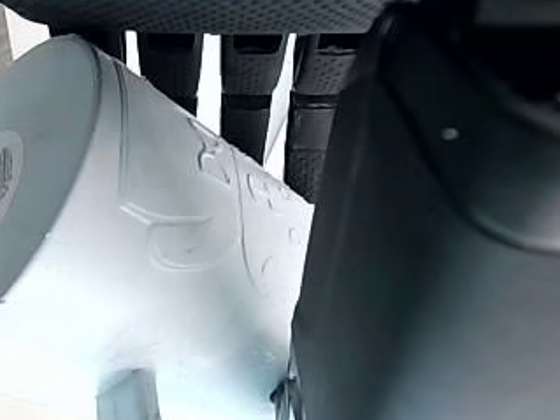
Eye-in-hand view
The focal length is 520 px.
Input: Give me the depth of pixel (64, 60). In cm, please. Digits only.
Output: 8.6
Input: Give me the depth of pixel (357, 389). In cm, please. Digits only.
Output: 6.3
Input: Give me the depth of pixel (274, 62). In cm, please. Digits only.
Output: 12.6
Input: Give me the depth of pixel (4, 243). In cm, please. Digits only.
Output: 7.4
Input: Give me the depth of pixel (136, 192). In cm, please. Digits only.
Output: 7.8
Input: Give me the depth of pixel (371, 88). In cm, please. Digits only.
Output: 5.5
